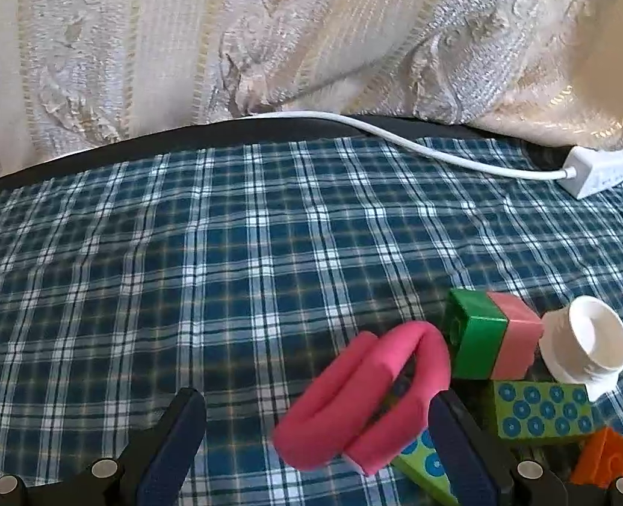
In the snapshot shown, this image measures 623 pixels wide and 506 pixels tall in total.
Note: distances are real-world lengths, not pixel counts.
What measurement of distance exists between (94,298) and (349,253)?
0.15 m

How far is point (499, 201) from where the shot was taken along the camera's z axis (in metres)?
0.26

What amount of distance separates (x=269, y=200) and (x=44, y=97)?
9.31 inches

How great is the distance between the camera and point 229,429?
141mm

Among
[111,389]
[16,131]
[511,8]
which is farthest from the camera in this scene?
[16,131]

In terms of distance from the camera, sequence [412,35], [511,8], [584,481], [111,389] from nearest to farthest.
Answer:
1. [584,481]
2. [111,389]
3. [511,8]
4. [412,35]

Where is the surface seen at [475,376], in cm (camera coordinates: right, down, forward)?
(7.3, 5.3, 14.6)

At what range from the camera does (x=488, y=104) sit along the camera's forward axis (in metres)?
0.29

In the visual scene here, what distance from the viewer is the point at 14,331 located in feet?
0.54

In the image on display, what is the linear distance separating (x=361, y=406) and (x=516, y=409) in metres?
0.07

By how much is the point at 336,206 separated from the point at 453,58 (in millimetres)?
157

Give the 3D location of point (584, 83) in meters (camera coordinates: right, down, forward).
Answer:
(0.279, -0.187, 0.278)

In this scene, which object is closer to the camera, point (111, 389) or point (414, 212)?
point (111, 389)

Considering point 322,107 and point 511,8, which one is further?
point 322,107

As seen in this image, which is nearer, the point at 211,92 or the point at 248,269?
the point at 248,269

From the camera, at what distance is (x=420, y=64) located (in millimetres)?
265

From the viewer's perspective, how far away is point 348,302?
0.627 feet

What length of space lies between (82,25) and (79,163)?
0.426 ft

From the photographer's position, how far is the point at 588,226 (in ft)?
0.84

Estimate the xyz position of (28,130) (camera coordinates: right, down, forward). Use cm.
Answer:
(-26.9, -12.6, 26.5)

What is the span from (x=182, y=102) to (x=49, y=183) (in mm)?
141

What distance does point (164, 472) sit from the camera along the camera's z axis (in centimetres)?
7.2

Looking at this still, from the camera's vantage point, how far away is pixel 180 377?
15.6 centimetres
